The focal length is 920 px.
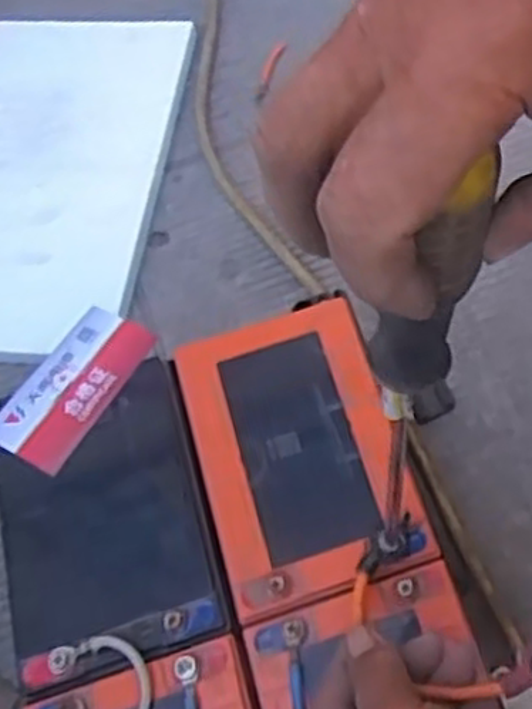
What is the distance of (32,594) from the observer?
1.539 ft

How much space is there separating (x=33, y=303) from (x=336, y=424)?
0.28 m

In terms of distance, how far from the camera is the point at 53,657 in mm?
448

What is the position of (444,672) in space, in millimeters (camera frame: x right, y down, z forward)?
(77, 135, 391)

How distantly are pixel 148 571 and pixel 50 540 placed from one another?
0.06 meters

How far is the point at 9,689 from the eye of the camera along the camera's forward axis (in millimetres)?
555

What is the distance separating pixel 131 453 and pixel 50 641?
9.8 cm

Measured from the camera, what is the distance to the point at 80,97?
73.7 cm

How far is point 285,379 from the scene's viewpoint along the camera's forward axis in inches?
19.51

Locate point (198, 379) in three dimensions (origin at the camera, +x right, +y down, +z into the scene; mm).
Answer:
(-35, 13, 506)

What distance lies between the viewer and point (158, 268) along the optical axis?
677 millimetres

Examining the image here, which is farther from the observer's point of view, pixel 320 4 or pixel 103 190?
pixel 320 4

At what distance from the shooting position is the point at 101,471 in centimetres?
49.2

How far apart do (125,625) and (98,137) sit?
40.5cm

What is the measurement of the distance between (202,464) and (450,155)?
32.0 centimetres

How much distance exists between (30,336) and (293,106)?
46.9 cm

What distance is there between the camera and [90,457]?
49.6 cm

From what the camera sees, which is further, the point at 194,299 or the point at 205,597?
the point at 194,299

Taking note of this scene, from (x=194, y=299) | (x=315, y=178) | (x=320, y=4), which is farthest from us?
(x=320, y=4)

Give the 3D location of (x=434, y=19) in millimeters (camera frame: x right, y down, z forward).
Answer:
(36, -71, 189)

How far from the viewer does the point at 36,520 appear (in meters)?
0.49

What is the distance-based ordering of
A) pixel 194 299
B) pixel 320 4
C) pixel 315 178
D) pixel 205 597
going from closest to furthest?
1. pixel 315 178
2. pixel 205 597
3. pixel 194 299
4. pixel 320 4
